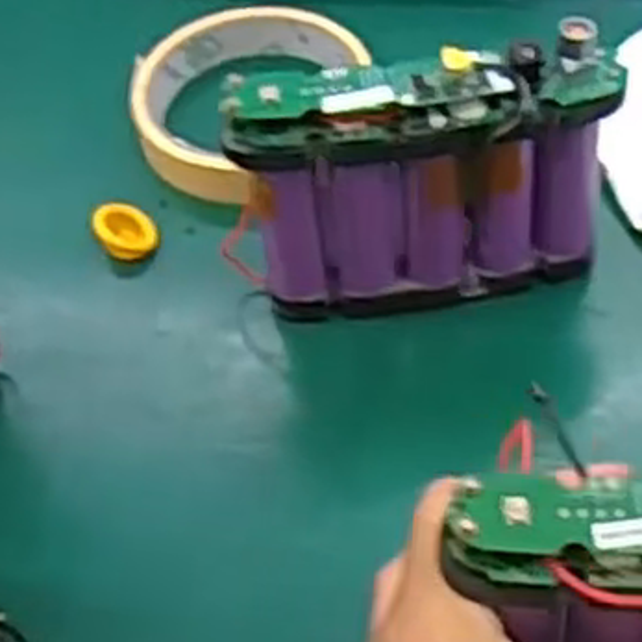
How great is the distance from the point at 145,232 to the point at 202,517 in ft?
0.37

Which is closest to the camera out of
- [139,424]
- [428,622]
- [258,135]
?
[428,622]

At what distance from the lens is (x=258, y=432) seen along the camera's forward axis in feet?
1.38

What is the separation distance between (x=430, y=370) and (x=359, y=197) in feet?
0.23

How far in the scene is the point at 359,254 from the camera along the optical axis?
42.6 cm

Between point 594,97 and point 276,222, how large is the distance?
10.4 centimetres

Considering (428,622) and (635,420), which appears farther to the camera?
(635,420)

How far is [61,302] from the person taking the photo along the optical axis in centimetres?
46.1

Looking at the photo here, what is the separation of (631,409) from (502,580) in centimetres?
13.4

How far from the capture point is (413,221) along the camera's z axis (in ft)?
1.36

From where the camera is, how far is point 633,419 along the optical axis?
1.327 ft

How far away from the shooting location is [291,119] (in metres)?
0.38

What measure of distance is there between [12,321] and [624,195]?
0.696 feet

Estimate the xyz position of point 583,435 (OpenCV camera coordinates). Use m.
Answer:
(0.080, 0.035, 0.403)

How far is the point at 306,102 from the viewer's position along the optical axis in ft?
1.23

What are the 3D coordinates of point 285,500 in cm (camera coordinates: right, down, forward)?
(-1.0, 5.4, 40.9)

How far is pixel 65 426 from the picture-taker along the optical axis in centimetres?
43.0

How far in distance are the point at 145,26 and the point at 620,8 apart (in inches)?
7.66

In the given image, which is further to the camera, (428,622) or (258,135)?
(258,135)

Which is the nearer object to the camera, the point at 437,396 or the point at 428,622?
the point at 428,622

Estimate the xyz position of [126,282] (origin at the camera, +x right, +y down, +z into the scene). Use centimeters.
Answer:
(-6.6, -1.4, 46.2)

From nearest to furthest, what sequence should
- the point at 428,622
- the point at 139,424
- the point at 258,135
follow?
the point at 428,622, the point at 258,135, the point at 139,424

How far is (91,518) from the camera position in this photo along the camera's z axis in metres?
0.41
